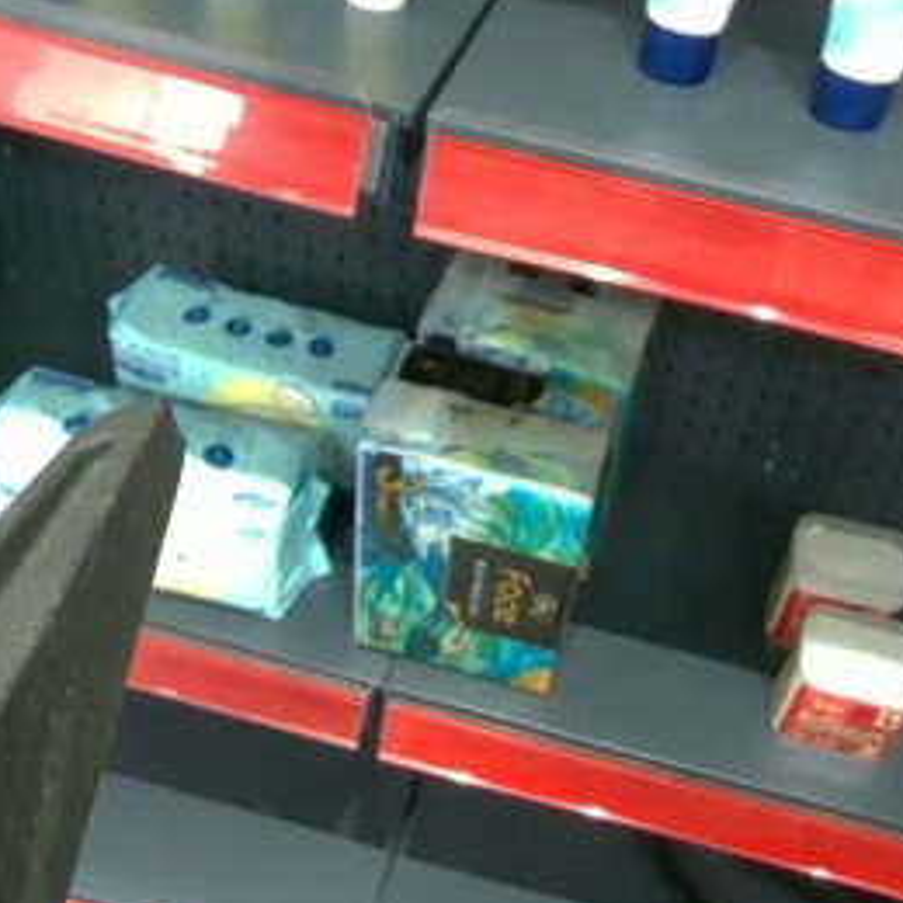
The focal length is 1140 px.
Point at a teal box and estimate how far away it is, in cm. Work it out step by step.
Position in the image: (481, 474)
Edge pixels: (359, 508), (581, 564)
Size in the image = sqrt((581 - 359)^2 + (564 - 508)^2) = 229 px
Real size: about 12.9 cm
Distance from the camera = focal length * real size / size in the image = 1140 * 12.9 / 229 = 64.2 cm
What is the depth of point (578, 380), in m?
0.67
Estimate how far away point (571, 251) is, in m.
0.44
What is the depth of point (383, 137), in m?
0.44
